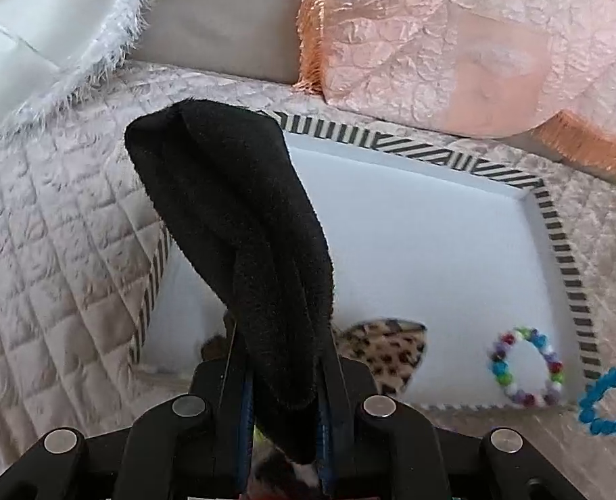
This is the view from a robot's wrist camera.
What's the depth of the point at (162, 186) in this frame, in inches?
about 4.3in

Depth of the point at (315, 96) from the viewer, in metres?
about 0.439m

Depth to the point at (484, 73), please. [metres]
about 0.387m

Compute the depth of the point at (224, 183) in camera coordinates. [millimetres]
about 106mm

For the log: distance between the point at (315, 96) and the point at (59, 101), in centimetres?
about 26.8cm

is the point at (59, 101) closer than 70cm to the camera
yes

